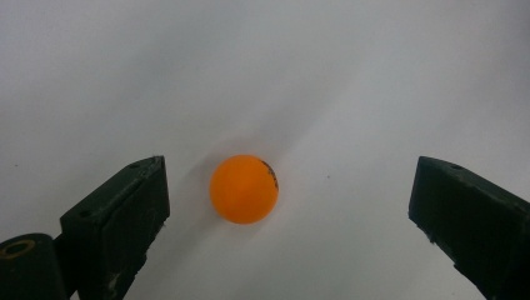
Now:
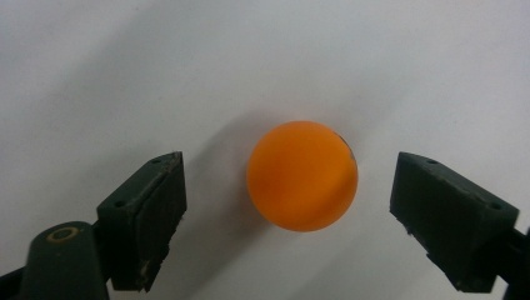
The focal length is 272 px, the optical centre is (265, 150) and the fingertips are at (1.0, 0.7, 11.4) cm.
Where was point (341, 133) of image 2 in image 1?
[266, 159]
